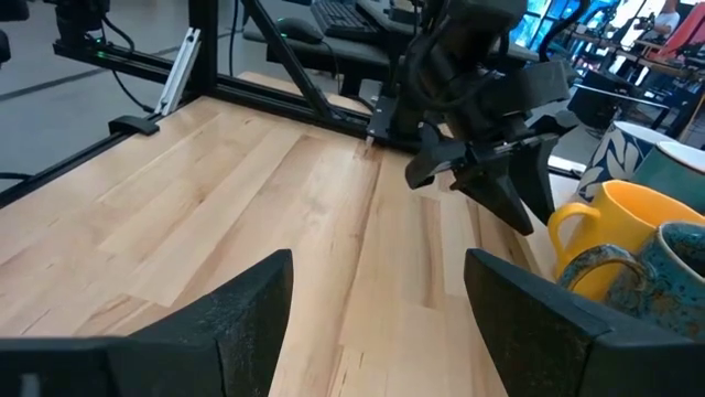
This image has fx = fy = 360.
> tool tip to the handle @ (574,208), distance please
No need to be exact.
267 mm
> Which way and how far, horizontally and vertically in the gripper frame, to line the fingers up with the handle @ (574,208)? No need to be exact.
right 181 mm, down 58 mm
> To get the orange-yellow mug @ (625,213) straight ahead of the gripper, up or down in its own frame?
down
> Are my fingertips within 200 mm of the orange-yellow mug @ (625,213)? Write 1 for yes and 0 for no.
0
